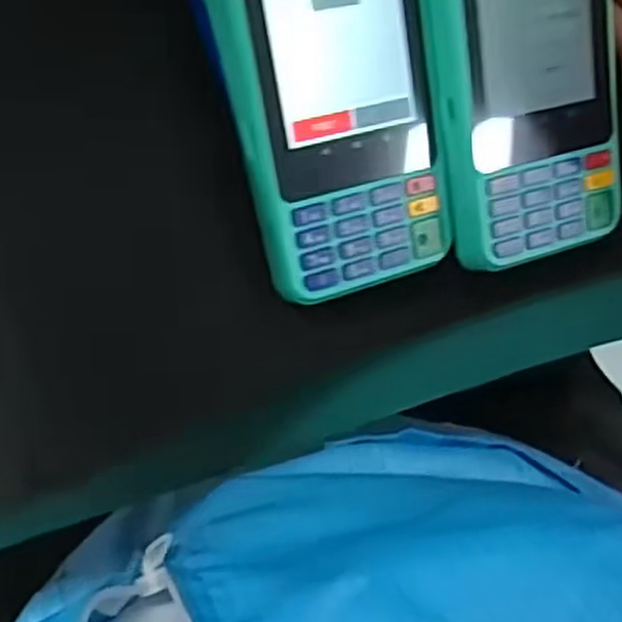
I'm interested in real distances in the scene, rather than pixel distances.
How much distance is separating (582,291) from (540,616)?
18.7 cm

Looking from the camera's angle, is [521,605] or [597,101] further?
[597,101]

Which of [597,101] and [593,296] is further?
[593,296]

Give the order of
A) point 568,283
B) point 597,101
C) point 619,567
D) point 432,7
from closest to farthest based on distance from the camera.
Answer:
point 619,567, point 432,7, point 597,101, point 568,283

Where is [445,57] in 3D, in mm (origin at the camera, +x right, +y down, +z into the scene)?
(49, -92, 291)

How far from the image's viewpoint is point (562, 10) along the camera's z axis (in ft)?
0.977

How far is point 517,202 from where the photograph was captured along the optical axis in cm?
31.1

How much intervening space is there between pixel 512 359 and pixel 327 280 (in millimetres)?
108

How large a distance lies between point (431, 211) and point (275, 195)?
0.065m

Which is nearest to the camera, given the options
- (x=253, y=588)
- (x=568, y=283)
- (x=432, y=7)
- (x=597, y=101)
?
(x=253, y=588)

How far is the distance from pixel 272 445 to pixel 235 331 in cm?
5.5

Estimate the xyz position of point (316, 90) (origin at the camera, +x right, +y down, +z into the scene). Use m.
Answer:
(0.002, -0.077, 0.282)

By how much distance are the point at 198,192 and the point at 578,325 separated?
0.175 metres

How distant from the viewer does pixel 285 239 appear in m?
0.289

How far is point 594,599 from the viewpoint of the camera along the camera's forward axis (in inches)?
7.71

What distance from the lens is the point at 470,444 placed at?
13.96 inches

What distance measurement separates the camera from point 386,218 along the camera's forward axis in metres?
0.305

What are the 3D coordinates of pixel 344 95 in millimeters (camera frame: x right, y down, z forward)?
(12, -77, 287)

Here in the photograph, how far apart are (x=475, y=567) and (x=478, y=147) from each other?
0.512 feet

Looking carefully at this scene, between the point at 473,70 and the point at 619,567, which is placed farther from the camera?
the point at 473,70

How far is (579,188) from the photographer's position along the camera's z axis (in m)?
0.321

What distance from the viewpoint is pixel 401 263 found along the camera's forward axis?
0.311 m

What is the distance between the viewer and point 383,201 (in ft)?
0.994
